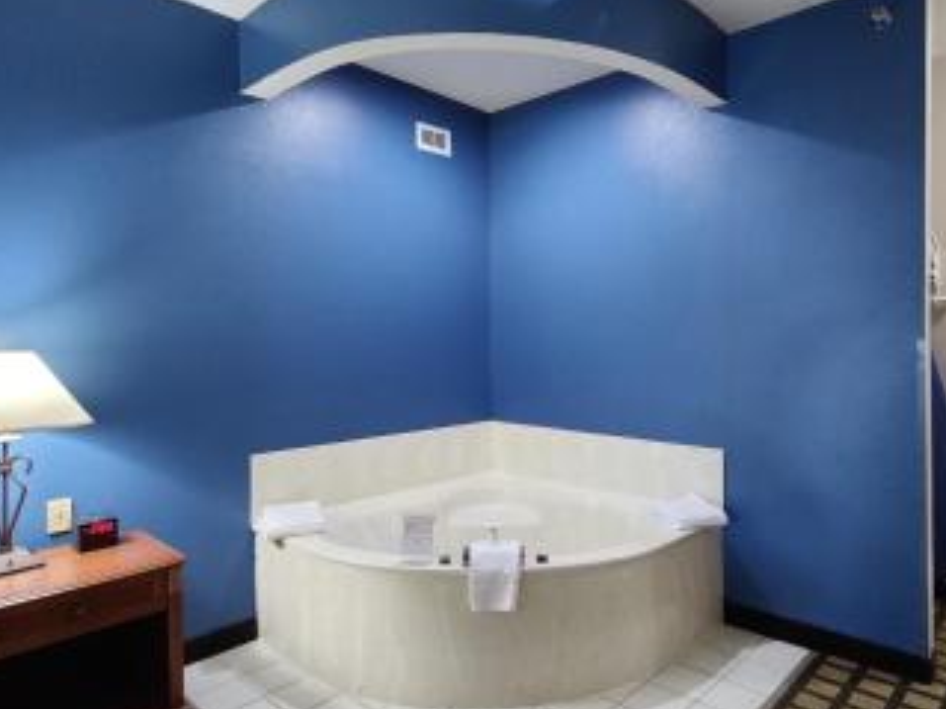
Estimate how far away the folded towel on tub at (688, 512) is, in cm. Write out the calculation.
Opposite edges: (658, 515), (724, 509)
Actual size: about 28.6 cm
Size in the image = sqrt((724 - 658)^2 + (515 - 509)^2) = 66 px
Focal length: about 670 px
Distance from the camera = focal length * actual size / size in the image = 670 * 28.6 / 66 = 290.3 cm
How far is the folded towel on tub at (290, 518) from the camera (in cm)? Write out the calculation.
Opposite edges: (252, 527), (326, 512)
Actual size: about 31.4 cm
Size in the image = sqrt((326 - 252)^2 + (527 - 512)^2) = 76 px
Distance from the camera = focal length * actual size / size in the image = 670 * 31.4 / 76 = 276.8 cm
